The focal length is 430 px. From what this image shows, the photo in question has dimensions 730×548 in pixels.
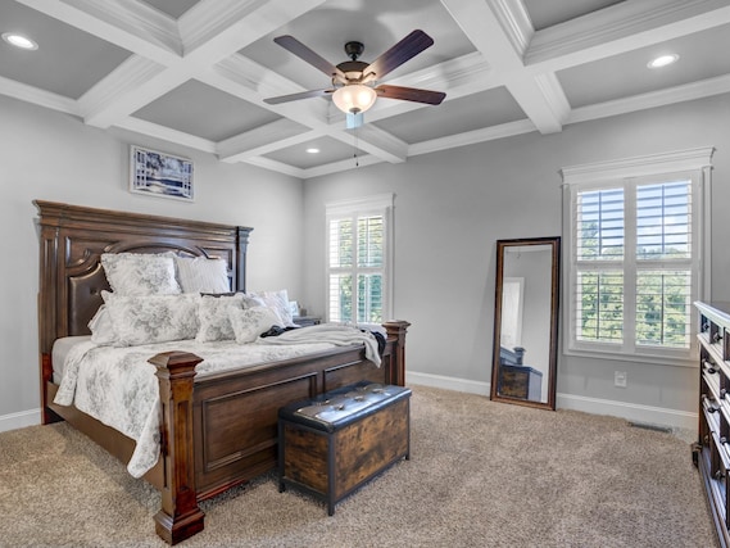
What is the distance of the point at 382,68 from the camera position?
2.46m

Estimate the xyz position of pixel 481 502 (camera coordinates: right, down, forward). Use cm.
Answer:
(61, 120, 225)

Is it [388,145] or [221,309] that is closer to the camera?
[221,309]

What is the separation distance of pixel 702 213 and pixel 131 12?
4125 millimetres

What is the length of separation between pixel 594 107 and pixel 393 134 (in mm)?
1842

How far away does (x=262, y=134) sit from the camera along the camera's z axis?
4187mm

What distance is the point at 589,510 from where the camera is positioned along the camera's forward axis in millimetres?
2198

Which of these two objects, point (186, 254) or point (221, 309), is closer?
point (221, 309)

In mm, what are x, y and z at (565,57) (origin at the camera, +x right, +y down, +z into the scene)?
(1235, -1340, 2655)

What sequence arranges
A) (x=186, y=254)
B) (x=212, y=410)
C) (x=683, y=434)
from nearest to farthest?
1. (x=212, y=410)
2. (x=683, y=434)
3. (x=186, y=254)

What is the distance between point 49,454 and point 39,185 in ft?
6.81

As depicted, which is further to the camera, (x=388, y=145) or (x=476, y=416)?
(x=388, y=145)

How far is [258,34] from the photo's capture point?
238 cm

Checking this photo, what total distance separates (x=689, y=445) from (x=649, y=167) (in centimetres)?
213

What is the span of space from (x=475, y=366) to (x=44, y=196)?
4.19 m

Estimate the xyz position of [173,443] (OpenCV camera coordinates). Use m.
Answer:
(-0.87, 0.77, 1.92)

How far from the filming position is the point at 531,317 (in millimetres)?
4041

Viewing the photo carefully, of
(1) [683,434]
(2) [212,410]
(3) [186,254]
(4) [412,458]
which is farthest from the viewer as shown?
(3) [186,254]

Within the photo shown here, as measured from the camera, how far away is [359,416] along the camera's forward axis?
2252 mm

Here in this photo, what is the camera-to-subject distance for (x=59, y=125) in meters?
3.51

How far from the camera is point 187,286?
3.86 metres

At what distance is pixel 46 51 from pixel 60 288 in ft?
5.72

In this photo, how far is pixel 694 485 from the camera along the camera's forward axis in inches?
96.2
